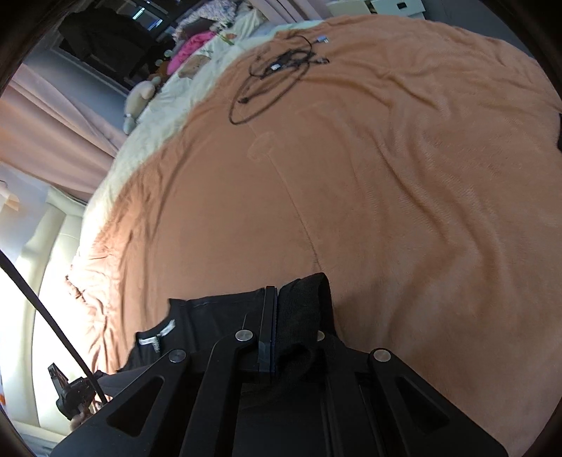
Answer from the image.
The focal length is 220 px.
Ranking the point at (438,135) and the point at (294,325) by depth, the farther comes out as the point at (438,135).
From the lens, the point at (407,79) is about 17cm away.
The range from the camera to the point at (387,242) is 14cm.
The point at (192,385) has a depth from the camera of 6cm.
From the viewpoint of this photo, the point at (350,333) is 13cm away.
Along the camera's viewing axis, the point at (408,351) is 10cm out.
